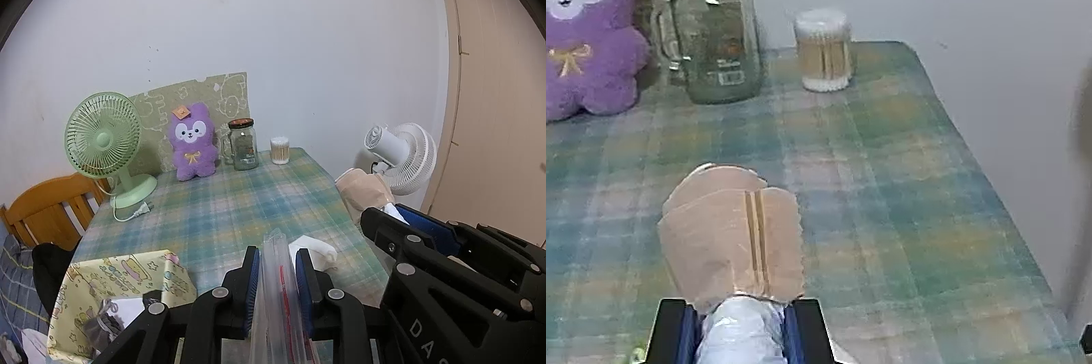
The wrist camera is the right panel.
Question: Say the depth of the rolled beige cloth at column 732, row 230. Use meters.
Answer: Roughly 0.123 meters.

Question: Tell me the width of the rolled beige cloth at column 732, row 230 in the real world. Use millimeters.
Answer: Roughly 31 millimeters.

